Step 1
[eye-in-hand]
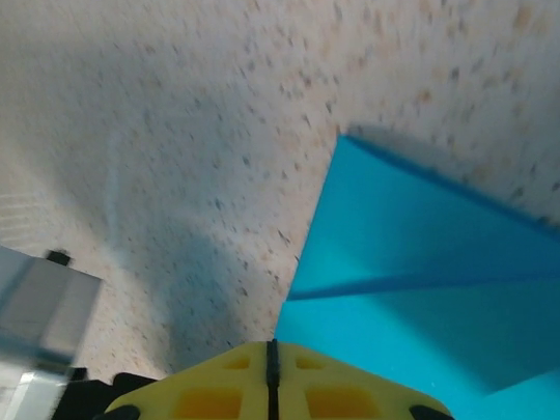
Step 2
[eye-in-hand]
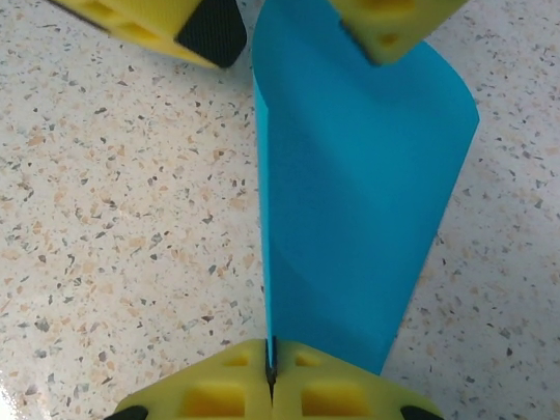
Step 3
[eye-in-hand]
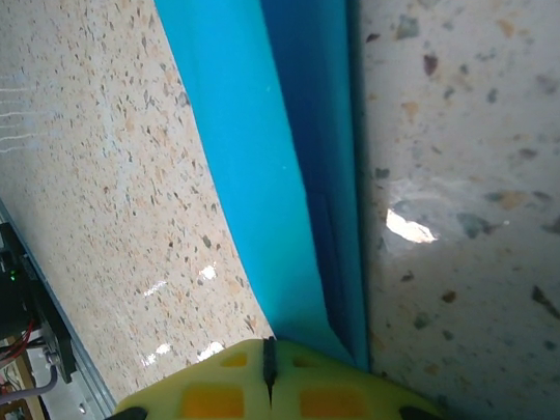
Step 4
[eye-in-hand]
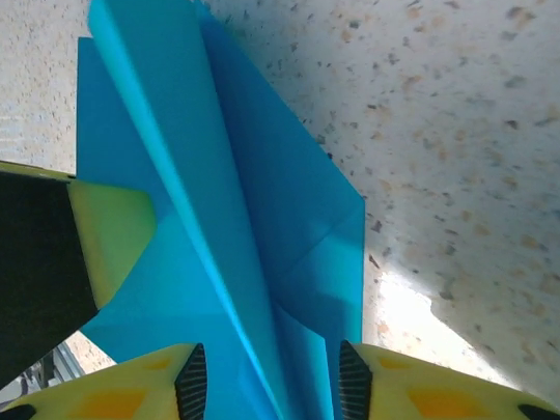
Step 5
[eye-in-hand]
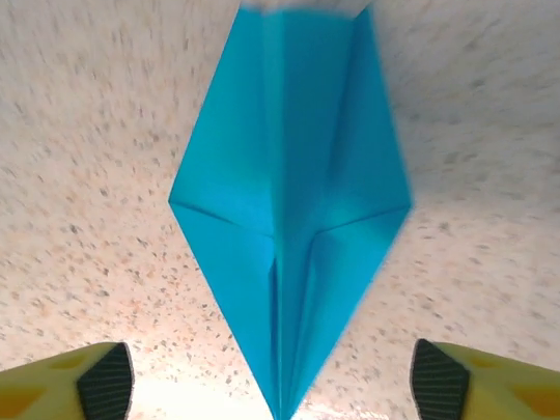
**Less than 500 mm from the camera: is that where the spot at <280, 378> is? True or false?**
true

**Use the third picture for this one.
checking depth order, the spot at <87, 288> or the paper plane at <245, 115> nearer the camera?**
the paper plane at <245, 115>

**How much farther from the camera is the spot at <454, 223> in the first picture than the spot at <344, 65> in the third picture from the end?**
43 mm

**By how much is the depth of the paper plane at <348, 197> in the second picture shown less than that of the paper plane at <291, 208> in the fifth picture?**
41 mm

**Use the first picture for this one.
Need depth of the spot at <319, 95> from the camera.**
130 mm

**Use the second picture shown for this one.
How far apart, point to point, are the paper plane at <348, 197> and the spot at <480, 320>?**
58 mm

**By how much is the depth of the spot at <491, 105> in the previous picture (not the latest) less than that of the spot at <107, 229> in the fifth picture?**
126 mm

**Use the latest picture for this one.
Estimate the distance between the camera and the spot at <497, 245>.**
189 mm

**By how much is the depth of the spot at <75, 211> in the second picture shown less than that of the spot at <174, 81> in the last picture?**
76 mm

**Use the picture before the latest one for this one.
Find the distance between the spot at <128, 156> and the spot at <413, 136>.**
86 mm

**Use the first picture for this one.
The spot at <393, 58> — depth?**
111 mm

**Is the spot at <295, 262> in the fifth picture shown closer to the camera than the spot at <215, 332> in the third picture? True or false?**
false

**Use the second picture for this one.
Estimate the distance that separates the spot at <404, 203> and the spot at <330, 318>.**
49 mm

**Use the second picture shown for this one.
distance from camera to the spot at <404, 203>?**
143 mm

